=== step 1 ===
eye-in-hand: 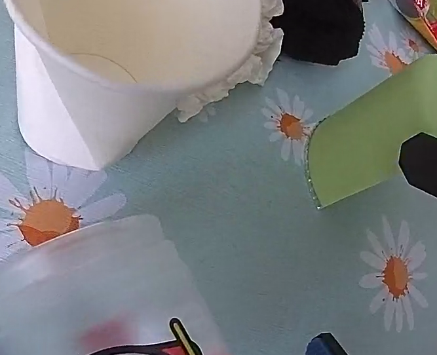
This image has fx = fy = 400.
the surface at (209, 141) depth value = 18 cm
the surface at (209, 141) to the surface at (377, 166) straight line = 7 cm
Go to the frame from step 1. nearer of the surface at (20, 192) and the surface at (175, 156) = The surface at (20, 192)
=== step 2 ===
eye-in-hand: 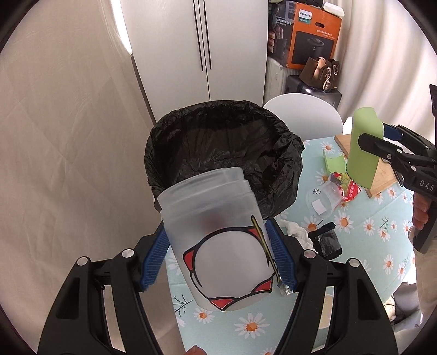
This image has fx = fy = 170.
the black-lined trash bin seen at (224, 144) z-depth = 40 cm
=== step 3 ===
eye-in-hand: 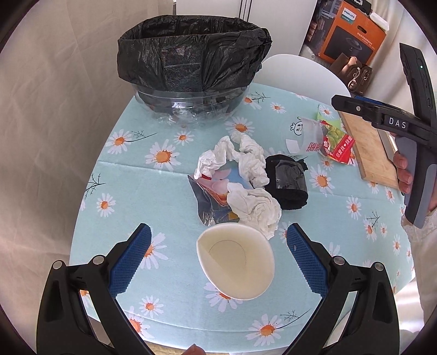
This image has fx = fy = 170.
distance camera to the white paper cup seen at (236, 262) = 21 cm
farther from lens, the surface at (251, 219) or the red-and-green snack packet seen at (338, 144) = The red-and-green snack packet seen at (338, 144)
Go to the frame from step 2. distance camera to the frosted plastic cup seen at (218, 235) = 7 cm
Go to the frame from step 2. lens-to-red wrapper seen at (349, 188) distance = 35 cm
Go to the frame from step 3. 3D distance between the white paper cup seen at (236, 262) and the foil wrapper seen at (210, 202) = 9 cm
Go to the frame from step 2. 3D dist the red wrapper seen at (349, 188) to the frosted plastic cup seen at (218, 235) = 45 cm
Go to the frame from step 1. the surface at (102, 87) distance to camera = 7 cm
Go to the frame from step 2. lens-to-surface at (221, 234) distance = 7 cm
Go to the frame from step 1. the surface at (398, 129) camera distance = 15 cm
